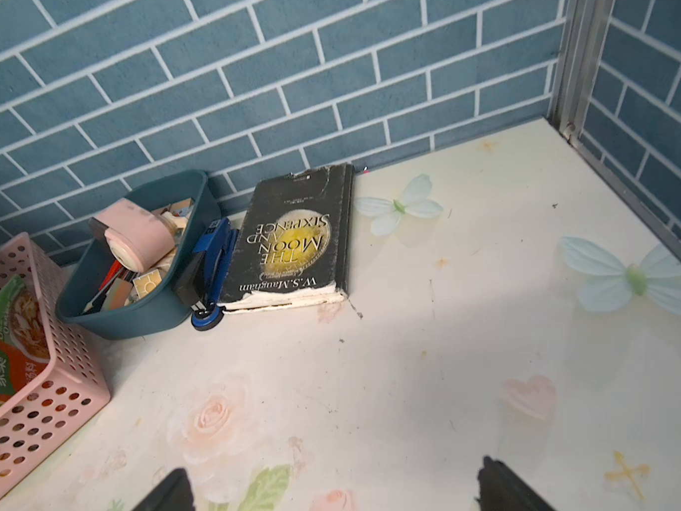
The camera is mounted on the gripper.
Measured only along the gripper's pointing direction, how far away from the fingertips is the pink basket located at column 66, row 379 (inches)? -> 7.5 in.
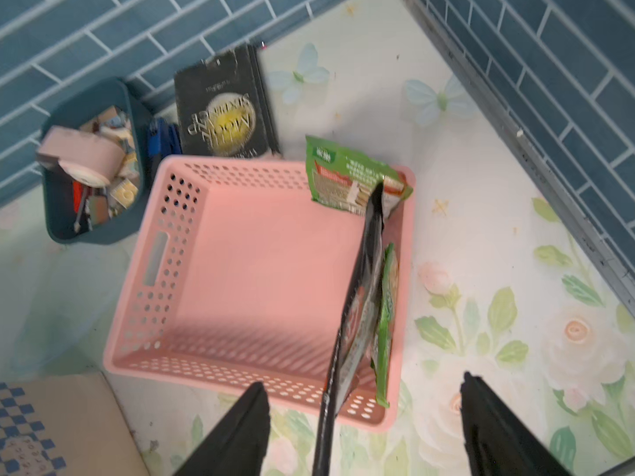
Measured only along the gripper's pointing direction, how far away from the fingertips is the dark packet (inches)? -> 2.2 in.
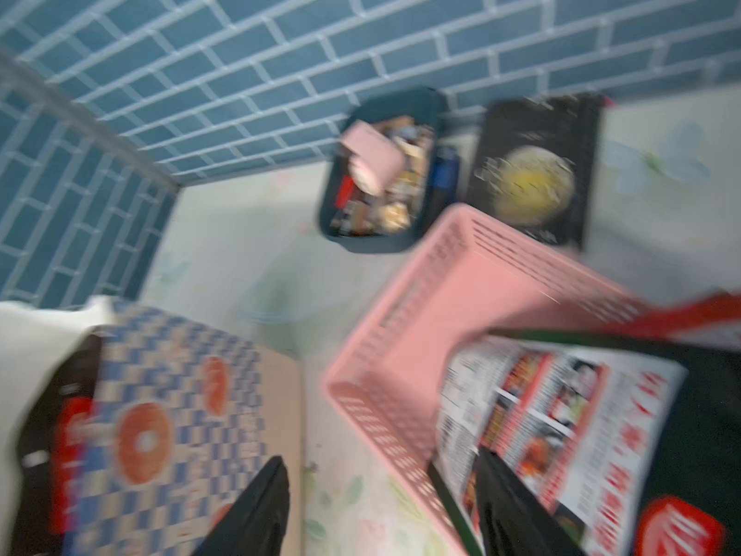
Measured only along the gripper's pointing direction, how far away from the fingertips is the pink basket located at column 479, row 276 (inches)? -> 12.1 in.
